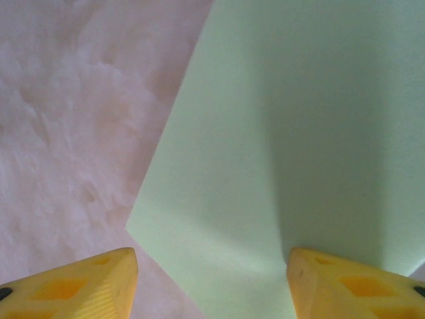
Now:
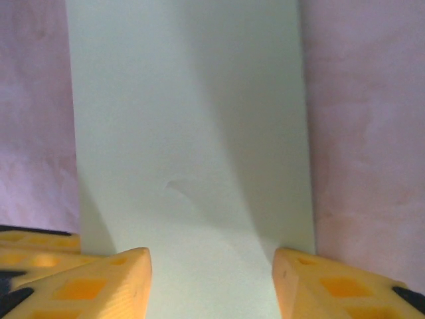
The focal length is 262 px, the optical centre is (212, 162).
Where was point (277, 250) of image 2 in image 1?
moved
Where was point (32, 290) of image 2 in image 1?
on the gripper
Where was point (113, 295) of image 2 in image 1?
on the gripper
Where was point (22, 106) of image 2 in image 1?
[200, 147]
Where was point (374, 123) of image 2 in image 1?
out of view
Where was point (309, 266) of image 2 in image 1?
on the gripper
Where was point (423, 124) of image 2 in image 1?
out of view
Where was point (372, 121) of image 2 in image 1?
out of view
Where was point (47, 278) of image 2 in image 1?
on the gripper
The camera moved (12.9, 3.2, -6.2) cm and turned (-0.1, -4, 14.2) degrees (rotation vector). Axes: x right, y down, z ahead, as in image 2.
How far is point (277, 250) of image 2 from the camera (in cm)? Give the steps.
Same point in image 1: it moved, so can't triangulate
Estimated depth ≈ 9.0 cm
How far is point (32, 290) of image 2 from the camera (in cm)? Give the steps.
Same point in image 1: it moves with the camera, so can't triangulate
Estimated depth ≈ 6.3 cm
